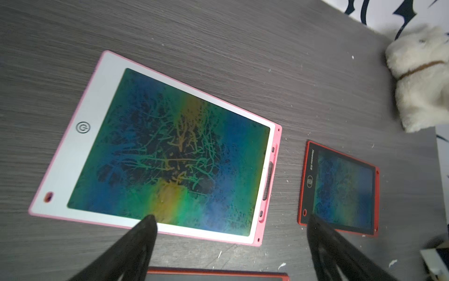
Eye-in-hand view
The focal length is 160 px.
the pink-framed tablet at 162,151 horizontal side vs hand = Left
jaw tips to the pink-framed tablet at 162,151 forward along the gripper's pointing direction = 0.120 meters
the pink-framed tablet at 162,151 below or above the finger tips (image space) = Above
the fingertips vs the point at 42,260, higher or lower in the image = Higher
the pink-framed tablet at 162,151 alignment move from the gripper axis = Left by 0.087 meters, down by 0.025 meters
